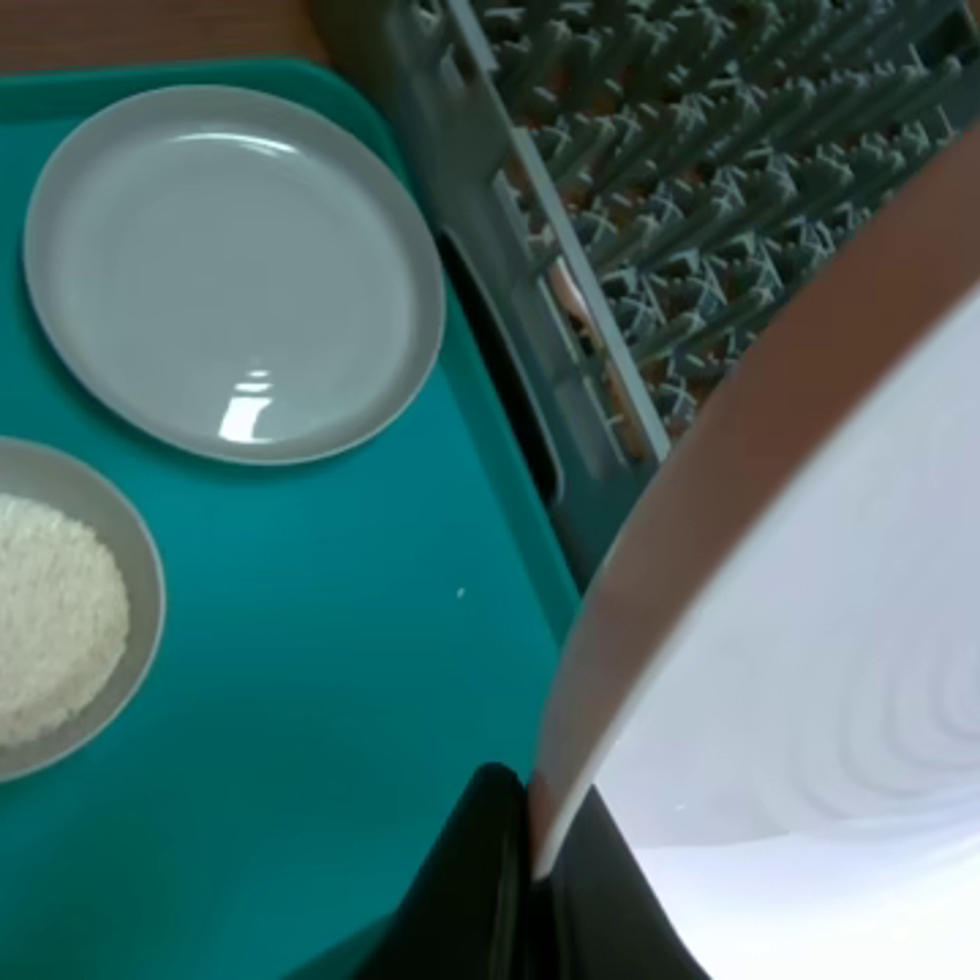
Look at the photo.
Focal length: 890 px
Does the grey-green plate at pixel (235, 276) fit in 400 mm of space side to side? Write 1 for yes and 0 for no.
1
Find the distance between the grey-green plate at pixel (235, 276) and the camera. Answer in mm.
From the viewpoint of this photo, the grey-green plate at pixel (235, 276) is 416 mm away.
